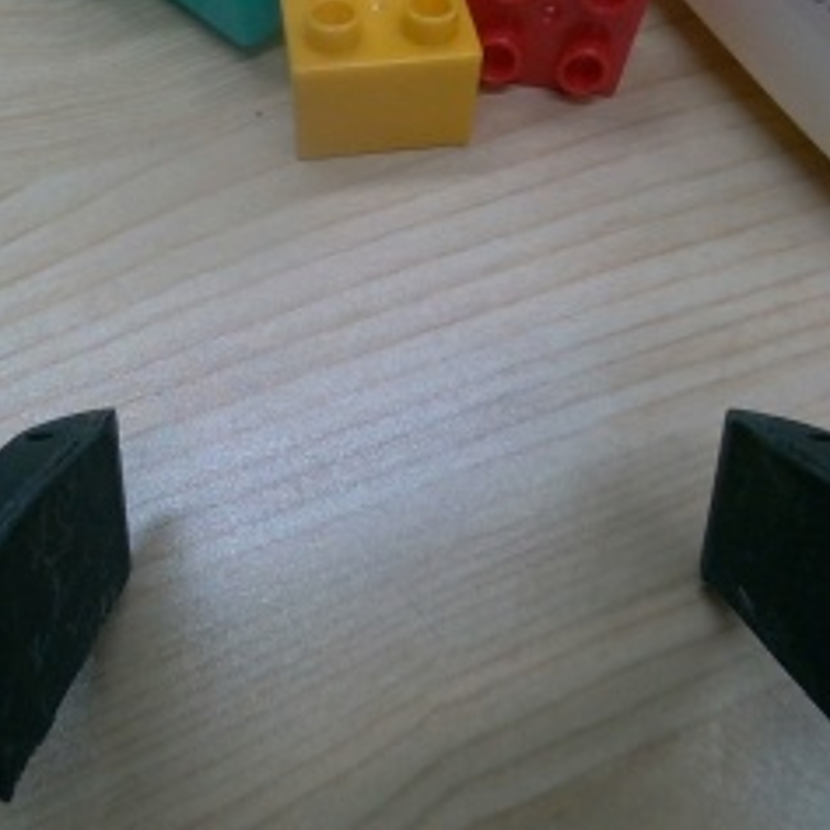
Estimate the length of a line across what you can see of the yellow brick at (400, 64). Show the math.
True span ≈ 3.0 cm
Endpoints: (292, 74), (476, 58)
Span in pixels = √((476 − 292)² + (74 − 58)²) = 185 px
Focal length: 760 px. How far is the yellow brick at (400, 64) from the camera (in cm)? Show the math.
Depth = focal length × true span / span in pixels = 760 × 3.0 / 185 = 12.3 cm
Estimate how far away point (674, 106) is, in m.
0.145
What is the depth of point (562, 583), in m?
0.102
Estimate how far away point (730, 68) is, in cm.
15.0
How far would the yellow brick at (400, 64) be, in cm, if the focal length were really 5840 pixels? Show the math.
Depth = focal length × true span / span in pixels = 5840 × 3.0 / 185 = 94.7 cm
